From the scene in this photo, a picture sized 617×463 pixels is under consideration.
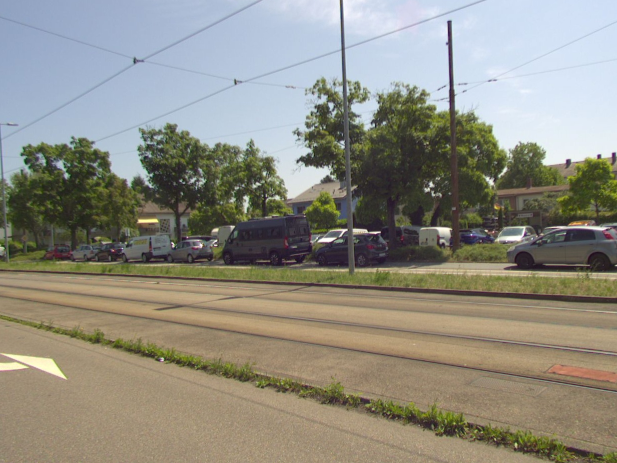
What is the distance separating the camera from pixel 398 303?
1145cm

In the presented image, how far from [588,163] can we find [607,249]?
1120 inches

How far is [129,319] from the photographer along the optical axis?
37.0 ft

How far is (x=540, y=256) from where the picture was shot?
1753 cm

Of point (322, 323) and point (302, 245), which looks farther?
point (302, 245)

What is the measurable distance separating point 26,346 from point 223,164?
24.8 metres

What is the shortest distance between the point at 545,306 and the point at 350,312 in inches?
153

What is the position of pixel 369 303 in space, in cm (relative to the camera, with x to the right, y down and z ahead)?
(149, 166, 1185)

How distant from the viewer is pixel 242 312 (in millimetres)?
11256

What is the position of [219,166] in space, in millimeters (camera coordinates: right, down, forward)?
(-6631, -4763, 37825)

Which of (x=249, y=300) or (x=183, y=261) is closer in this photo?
(x=249, y=300)

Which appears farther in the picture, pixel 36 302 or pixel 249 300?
pixel 36 302

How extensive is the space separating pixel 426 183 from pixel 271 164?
369 inches

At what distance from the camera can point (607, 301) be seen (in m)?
9.14

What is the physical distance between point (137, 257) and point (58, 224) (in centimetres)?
2171

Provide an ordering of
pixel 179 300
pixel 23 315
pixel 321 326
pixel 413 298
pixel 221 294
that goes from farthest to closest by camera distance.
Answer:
pixel 221 294, pixel 179 300, pixel 23 315, pixel 413 298, pixel 321 326

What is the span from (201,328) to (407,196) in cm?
1821

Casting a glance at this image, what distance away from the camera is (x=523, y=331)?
7.45 metres

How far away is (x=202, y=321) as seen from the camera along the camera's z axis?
1040 cm

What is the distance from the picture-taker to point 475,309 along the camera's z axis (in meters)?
9.92

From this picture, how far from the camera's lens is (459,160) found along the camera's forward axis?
2423 centimetres

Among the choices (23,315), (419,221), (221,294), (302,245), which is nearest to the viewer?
(23,315)

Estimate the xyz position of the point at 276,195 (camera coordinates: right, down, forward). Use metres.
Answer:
(-2.17, -2.36, 34.18)
